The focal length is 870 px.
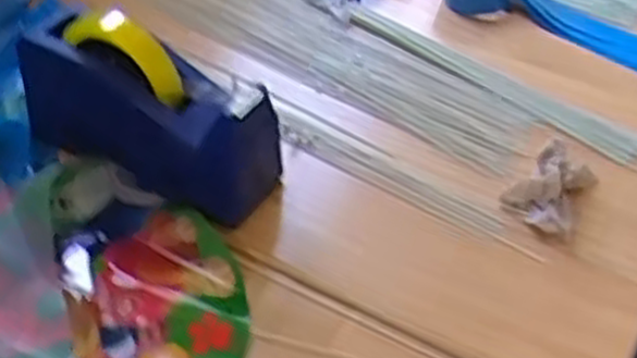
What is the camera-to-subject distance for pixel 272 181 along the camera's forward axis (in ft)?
2.169

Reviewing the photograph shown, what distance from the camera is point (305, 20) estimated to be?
838mm

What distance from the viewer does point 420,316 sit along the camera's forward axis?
1.929ft

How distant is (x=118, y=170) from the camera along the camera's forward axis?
0.651 meters

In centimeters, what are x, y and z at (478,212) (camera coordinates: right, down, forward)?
(12.1, 2.5, 65.8)

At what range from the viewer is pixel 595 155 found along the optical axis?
27.52 inches

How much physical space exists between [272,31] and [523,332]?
0.389 meters

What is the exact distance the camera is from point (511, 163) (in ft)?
2.282

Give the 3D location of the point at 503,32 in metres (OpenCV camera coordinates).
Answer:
(0.177, -0.140, 0.823)

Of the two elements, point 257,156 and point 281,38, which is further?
point 281,38

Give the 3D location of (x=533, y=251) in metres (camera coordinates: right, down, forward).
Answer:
(0.153, 0.052, 0.626)

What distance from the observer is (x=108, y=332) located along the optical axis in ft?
1.893

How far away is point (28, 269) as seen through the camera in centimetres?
60.0

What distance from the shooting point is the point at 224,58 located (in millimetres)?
799

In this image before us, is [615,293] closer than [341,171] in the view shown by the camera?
Yes

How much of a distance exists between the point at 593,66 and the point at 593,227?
0.213 meters

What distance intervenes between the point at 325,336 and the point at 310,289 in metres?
0.038

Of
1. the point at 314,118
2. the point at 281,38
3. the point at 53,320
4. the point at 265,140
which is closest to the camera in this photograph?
the point at 53,320

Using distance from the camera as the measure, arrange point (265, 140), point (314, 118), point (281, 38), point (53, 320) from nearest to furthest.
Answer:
1. point (53, 320)
2. point (265, 140)
3. point (314, 118)
4. point (281, 38)

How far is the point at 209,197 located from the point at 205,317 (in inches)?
3.62

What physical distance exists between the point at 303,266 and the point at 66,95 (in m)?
0.216

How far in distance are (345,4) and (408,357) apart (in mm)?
394

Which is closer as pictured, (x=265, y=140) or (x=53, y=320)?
(x=53, y=320)
